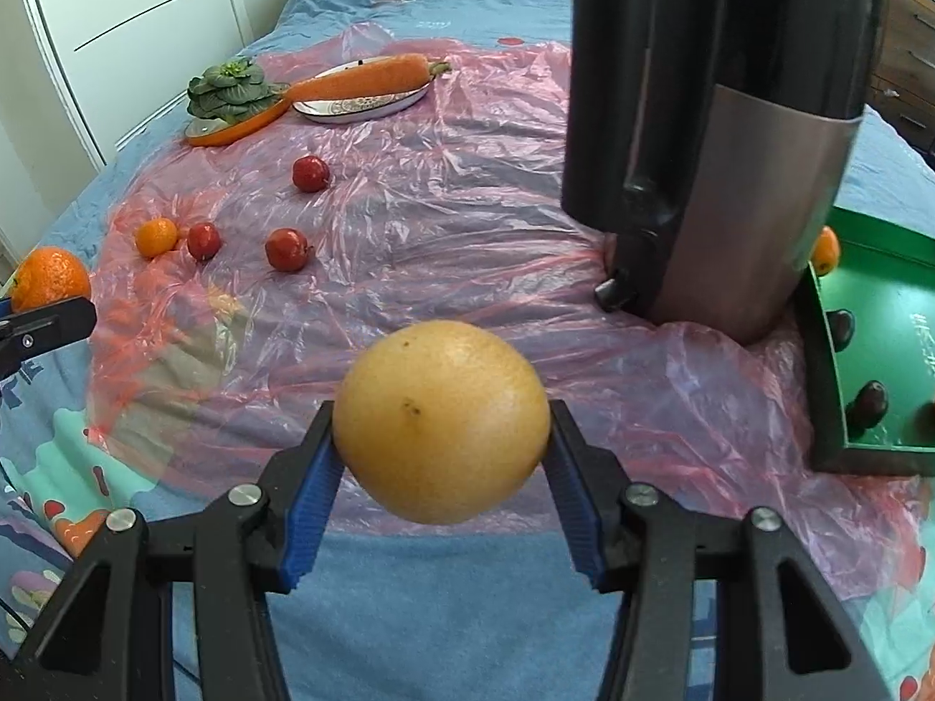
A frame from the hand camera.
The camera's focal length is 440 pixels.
the bigger pale yellow fruit near x=441, y=416 real width:
4.8 cm
range to the bigger pale yellow fruit near x=441, y=416:
8.5 cm
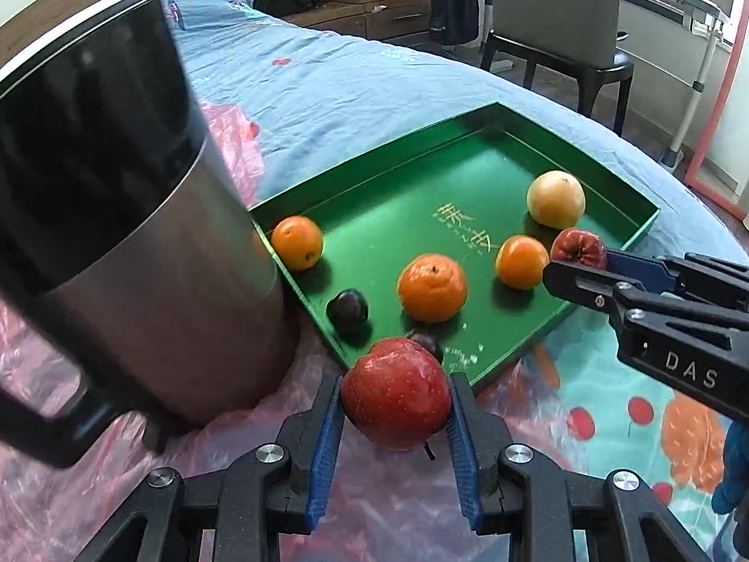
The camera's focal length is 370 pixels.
the red apple near x=394, y=391 real width:
3.1 cm
range to the orange near x=434, y=291:
22.6 cm
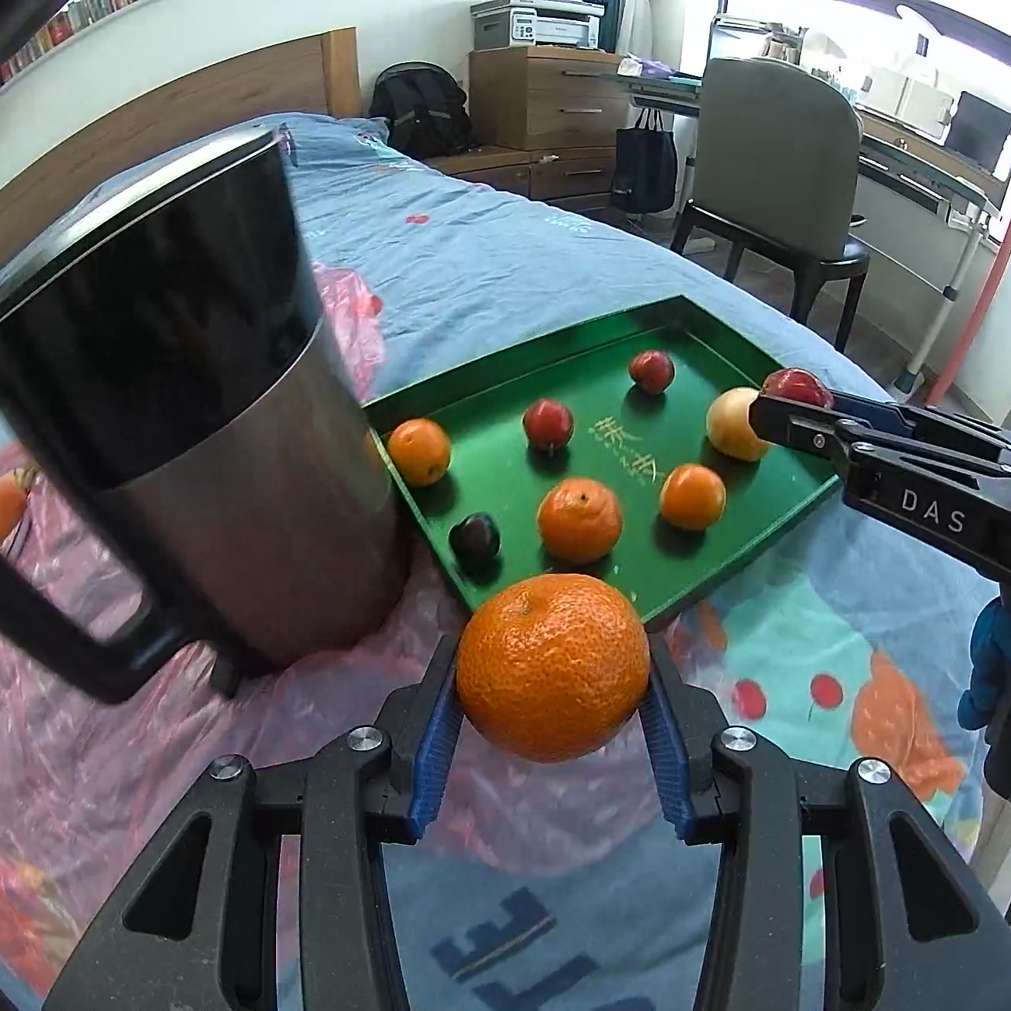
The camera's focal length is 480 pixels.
the tangerine near x=551, y=665 real width:
4.2 cm
range to the tangerine near x=551, y=665:
9.1 cm
